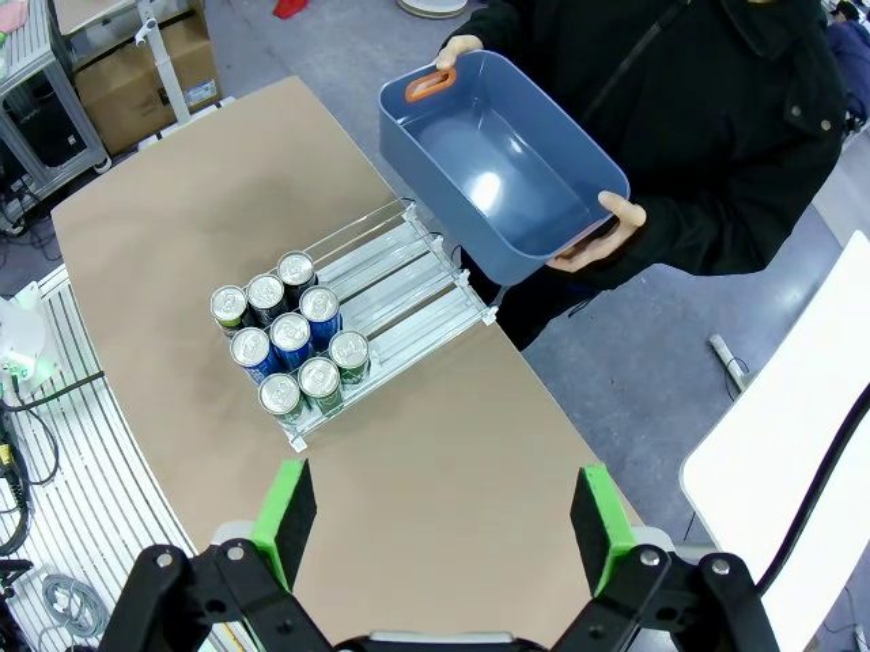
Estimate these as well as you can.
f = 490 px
Operator: In actual dimensions, is the blue bin at [509, 173] or the green can at [318, 374] shorter in length?
Robot: green can
Operator: To bring the blue-and-white can at [252, 352] to the blue bin at [509, 173], should the robot move it toward the left or the right side of the image?
Robot: right
Operator: In image coordinates, is the blue bin at [509, 173] located right or left of the green can at [318, 374]?
Robot: right
Operator: The blue-and-white can at [252, 352] is the goal: which vertical direction on screen gets the blue bin at [509, 173] there?
Robot: down
Operator: Image-space vertical direction needed to move the green can at [318, 374] onto the blue bin at [509, 173]: up or down?
Robot: up
